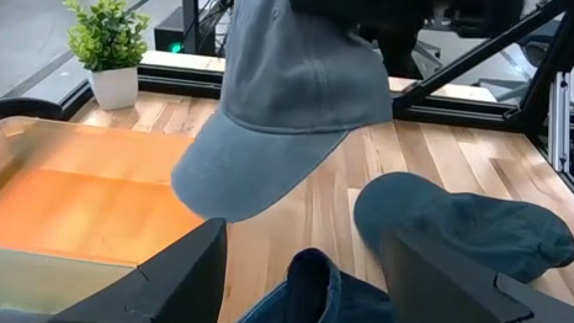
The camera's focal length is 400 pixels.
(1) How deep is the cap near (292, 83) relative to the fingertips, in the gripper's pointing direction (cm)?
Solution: Around 17.0 cm
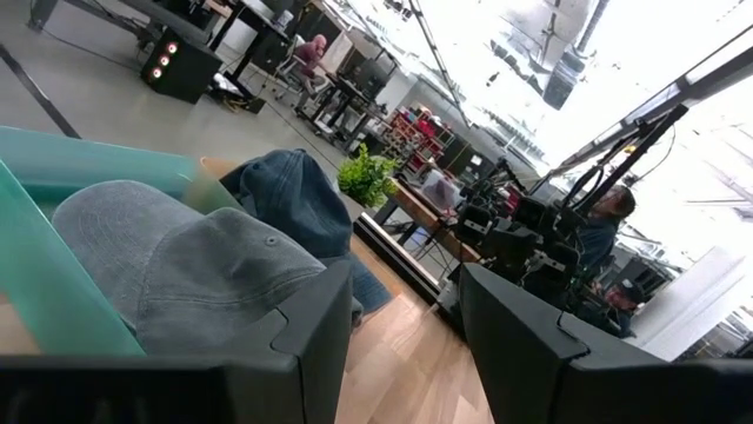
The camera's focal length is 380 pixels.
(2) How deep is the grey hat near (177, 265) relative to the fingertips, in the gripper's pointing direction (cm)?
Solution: Around 12.9 cm
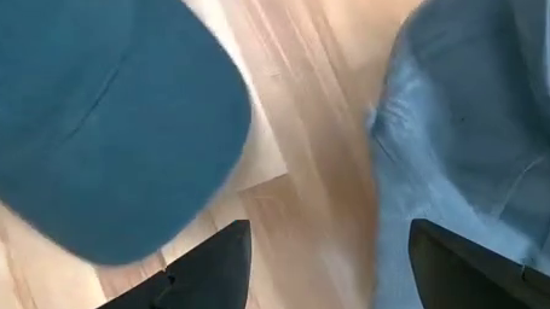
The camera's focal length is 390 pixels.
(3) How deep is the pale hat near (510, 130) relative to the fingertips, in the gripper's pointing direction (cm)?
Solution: Around 8.1 cm
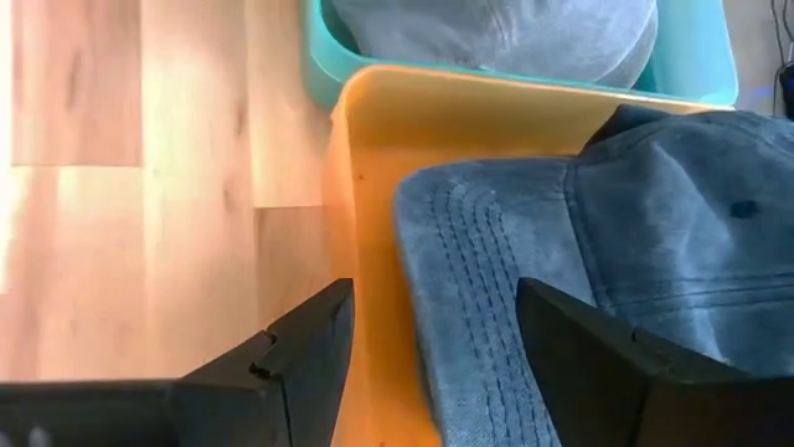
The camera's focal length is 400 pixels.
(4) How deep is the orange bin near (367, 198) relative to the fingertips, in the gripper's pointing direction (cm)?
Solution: Around 9.1 cm
